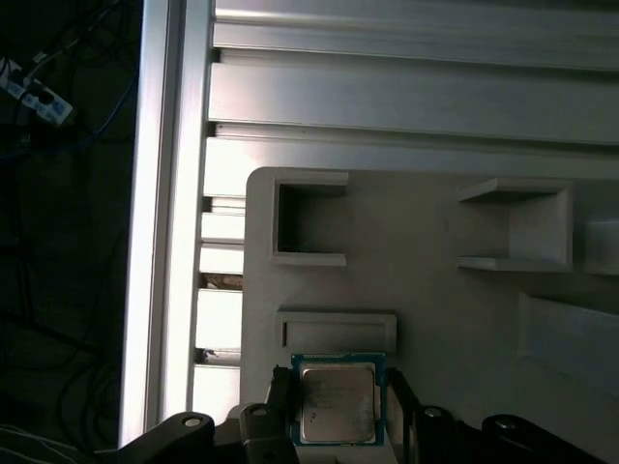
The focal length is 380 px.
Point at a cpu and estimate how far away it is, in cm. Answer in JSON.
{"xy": [337, 404], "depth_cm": 14.9}
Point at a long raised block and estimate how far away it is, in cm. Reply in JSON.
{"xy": [337, 331], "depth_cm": 18.5}
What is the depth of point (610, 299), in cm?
19.6
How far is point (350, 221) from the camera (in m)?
0.194
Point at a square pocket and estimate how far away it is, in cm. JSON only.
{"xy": [309, 220], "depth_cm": 19.3}
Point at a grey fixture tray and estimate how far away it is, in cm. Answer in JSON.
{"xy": [435, 319], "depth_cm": 19.4}
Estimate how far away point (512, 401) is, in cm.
19.5
